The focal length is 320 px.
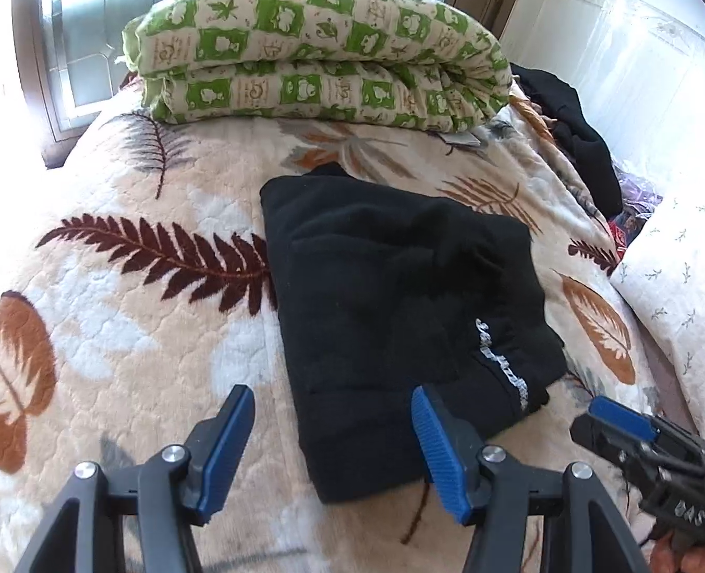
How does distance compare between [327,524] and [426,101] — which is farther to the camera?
[426,101]

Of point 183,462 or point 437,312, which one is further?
point 437,312

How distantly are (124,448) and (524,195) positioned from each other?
46.8 centimetres

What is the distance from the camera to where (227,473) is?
7.6 cm

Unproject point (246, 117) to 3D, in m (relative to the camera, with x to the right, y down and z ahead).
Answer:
(-0.114, -0.191, 0.307)

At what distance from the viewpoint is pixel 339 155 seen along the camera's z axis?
0.30m

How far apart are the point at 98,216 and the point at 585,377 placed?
0.45 m

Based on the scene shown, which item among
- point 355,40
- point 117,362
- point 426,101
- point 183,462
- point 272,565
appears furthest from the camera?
point 426,101

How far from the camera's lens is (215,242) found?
205 millimetres

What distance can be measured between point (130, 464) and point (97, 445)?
0.077 ft

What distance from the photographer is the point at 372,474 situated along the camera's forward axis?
4.36 inches

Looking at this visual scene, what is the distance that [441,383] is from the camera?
0.15m

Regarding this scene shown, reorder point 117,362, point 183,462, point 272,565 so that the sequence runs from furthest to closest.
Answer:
point 117,362 > point 272,565 > point 183,462

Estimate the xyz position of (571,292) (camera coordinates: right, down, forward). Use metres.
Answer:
(0.240, 0.003, 0.289)

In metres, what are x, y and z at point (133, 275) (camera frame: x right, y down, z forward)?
(-0.145, -0.010, 0.176)

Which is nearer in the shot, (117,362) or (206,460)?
(206,460)

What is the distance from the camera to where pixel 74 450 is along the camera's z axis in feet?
0.35

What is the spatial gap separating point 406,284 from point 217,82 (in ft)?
0.88

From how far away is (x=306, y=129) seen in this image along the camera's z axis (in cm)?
31.6

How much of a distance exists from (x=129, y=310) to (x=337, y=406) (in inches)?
5.61

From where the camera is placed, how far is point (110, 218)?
0.640ft

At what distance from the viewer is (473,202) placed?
321 mm

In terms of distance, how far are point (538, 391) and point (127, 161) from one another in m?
0.38
